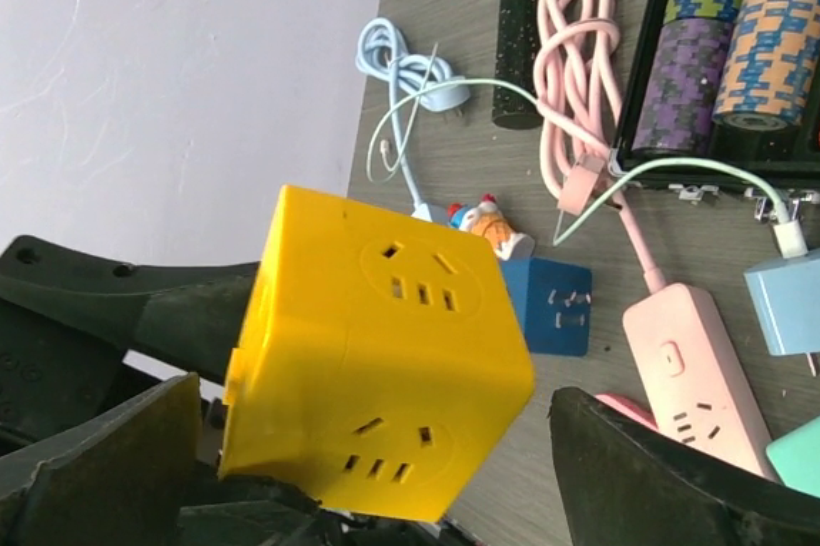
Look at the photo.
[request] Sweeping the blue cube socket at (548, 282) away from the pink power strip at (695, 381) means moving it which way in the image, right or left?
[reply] left
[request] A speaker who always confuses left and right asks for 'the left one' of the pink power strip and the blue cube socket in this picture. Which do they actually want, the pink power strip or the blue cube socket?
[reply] the pink power strip
